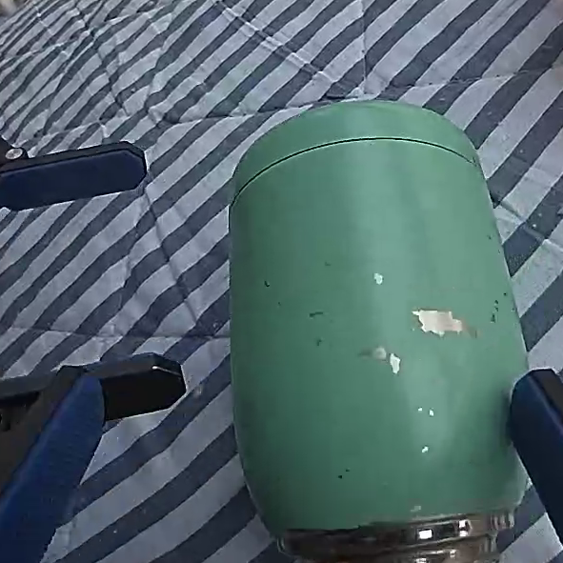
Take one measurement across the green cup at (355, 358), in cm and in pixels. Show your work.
Actual size ≈ 6.9 cm
Opposite edges: (231, 361), (526, 356)
Size in pixels = √((526 − 231)² + (361 − 356)²) = 295 px
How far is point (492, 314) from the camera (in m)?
0.13
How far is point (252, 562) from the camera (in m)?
0.16
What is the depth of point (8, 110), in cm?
35.8
